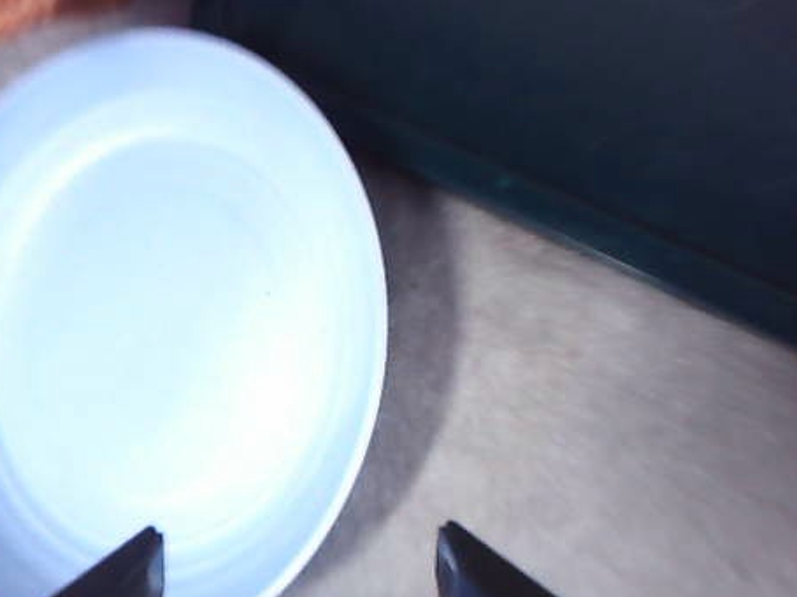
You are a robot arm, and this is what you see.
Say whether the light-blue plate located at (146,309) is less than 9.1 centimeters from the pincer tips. Nope
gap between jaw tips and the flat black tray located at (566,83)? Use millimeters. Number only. 156
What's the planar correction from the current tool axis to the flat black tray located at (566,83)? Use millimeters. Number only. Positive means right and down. 72, -64
